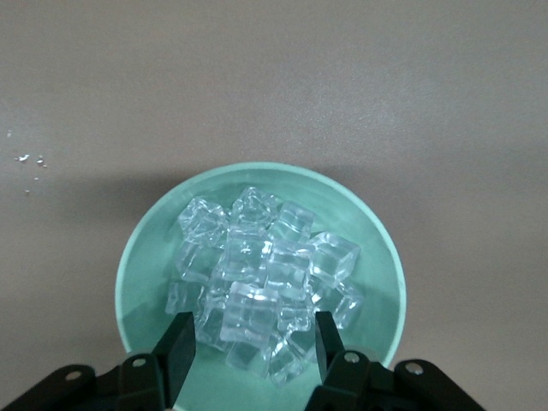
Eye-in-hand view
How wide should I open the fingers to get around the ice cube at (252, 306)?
2.9cm

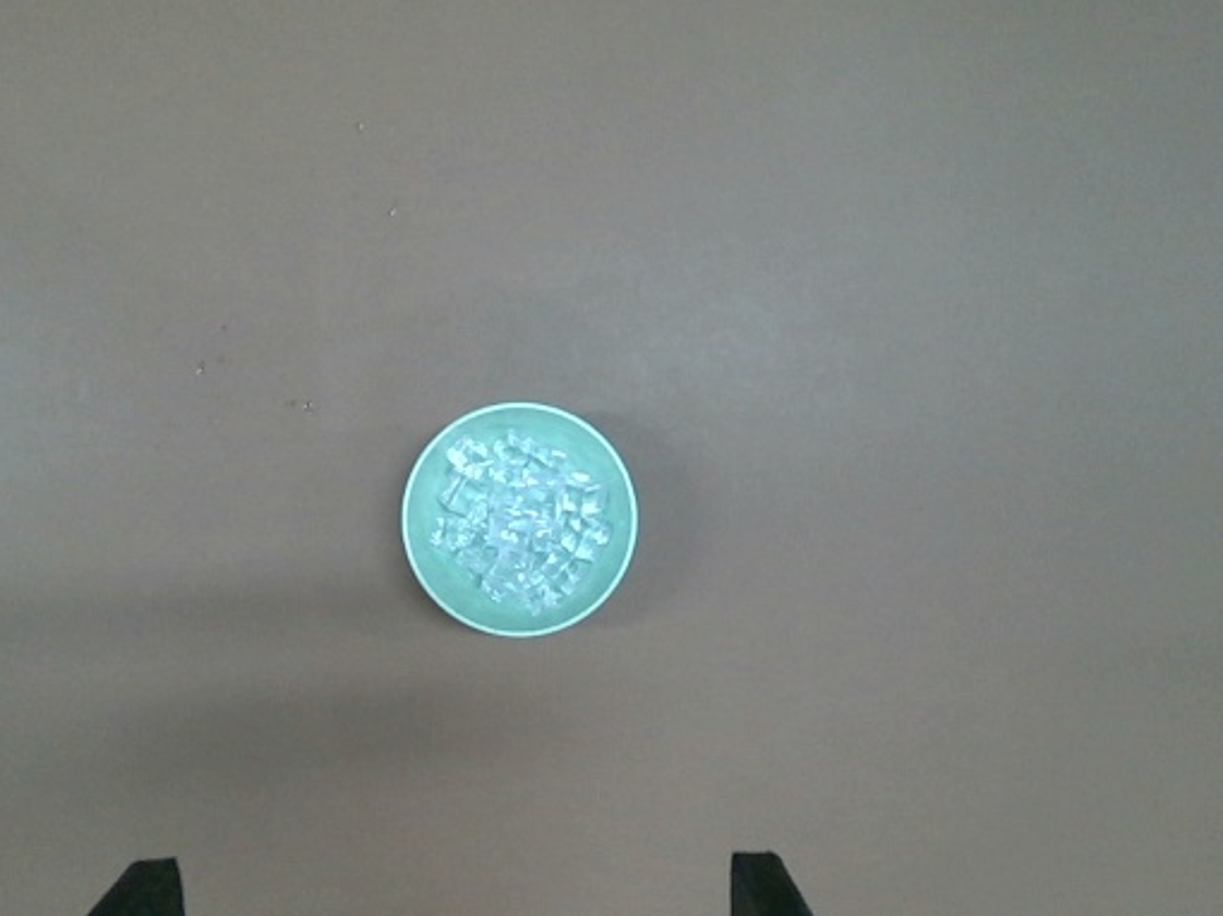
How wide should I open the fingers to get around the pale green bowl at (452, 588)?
13.5cm

